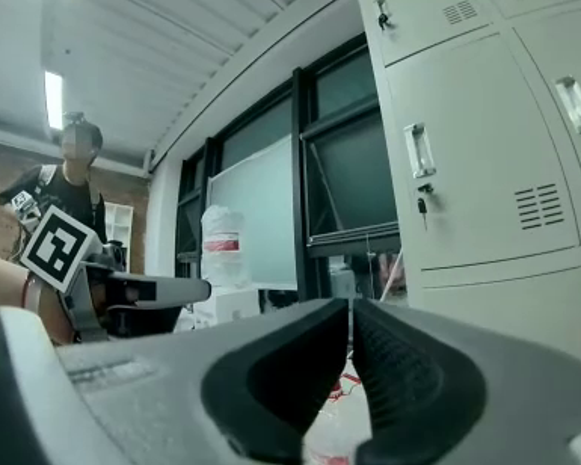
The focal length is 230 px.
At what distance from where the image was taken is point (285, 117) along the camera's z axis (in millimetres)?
1990

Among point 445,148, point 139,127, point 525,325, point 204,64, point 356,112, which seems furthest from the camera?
point 139,127

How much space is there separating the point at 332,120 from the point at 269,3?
3.927 feet

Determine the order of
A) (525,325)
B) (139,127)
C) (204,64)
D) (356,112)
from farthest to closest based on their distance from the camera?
(139,127)
(204,64)
(356,112)
(525,325)

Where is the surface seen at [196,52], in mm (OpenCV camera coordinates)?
(-1043, -1709, 1852)

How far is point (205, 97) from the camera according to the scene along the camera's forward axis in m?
2.371

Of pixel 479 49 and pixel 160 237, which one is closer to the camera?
pixel 479 49

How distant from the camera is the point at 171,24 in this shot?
1489mm

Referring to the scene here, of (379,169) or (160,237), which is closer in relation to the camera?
(379,169)

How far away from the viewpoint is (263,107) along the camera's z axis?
7.340 ft

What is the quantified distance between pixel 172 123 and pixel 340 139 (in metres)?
2.863

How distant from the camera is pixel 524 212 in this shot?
9.03 inches

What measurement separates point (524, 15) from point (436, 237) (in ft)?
1.622

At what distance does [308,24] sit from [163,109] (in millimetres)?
2393

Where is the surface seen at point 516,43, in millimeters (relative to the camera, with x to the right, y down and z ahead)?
(397, -335, 189)

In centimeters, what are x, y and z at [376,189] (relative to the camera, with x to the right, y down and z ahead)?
(52.5, -25.8, 131.8)

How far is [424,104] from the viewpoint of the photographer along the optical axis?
1.125 ft

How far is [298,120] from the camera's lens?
5.407 feet

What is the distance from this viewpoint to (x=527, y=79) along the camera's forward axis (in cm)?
19.2

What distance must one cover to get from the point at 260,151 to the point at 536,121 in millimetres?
2166

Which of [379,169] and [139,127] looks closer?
[379,169]

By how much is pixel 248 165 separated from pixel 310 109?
879mm

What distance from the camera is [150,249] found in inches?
148.10
